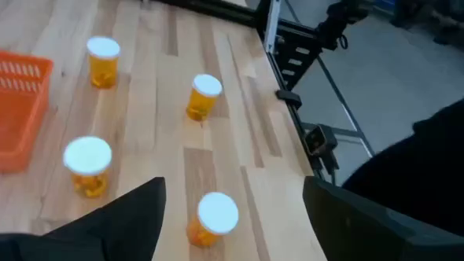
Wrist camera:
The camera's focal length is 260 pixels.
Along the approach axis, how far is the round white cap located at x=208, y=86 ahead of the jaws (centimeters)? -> Roughly 30.1 cm ahead of the tips.
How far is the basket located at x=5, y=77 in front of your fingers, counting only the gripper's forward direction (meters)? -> Something like 0.244 m.
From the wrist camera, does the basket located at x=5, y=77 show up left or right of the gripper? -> Left, as far as I can tell.
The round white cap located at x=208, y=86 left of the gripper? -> Yes
